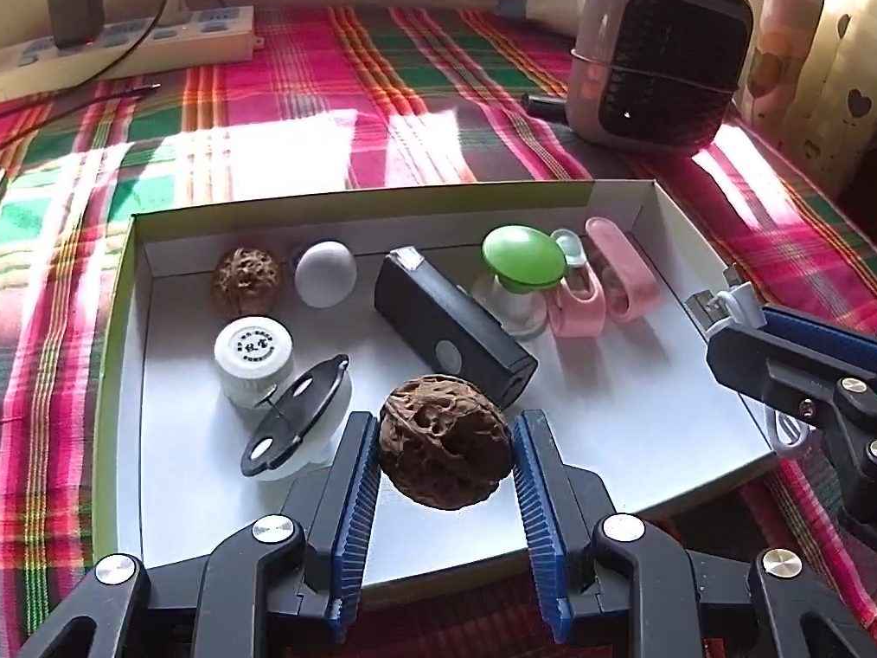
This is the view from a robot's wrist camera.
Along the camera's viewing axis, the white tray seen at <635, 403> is 199mm out.
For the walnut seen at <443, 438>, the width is 28mm.
